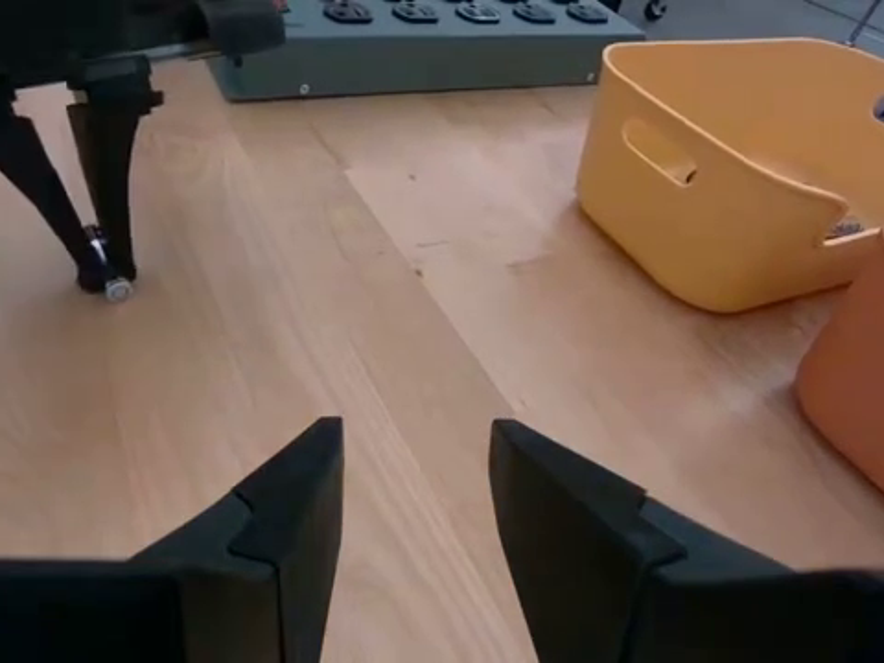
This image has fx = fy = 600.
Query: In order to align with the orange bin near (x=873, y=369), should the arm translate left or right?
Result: right
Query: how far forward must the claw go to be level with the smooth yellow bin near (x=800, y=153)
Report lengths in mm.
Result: 300 millimeters
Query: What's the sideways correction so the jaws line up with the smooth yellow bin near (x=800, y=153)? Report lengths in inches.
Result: 10.6 inches to the right
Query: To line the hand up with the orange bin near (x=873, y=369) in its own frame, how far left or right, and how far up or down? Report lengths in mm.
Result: 168 millimeters to the right, then 29 millimeters down
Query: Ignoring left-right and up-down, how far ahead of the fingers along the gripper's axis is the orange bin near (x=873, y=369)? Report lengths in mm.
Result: 95 millimeters
